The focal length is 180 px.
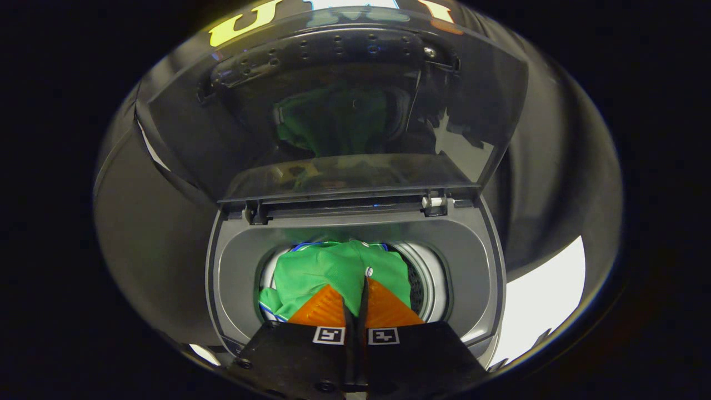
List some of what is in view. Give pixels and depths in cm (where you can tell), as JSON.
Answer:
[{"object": "drum", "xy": [424, 280]}, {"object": "green garment", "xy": [339, 273]}, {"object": "washing machine", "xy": [356, 233]}, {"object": "lid", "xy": [344, 105], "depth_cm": 11.6}]

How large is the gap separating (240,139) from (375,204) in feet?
0.56

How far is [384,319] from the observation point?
81mm

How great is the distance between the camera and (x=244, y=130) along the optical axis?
0.12m

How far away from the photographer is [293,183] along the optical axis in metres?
0.19

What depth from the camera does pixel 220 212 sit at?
0.667ft

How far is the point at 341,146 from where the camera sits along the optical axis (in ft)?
0.50

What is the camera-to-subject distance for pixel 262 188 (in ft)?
0.62

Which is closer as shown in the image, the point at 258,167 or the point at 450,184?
the point at 258,167

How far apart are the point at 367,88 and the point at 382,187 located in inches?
4.81

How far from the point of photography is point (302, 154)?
15.4 centimetres

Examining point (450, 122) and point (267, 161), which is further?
point (267, 161)

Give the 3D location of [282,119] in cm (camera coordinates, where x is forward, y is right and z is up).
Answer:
(12.0, -6.2, 8.1)

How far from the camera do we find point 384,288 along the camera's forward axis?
118mm

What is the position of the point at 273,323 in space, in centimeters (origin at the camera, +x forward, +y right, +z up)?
(6.5, -4.4, -6.7)

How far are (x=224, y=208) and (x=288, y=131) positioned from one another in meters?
0.17

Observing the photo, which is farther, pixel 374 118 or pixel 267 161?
pixel 267 161

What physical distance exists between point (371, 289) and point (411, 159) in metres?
0.14
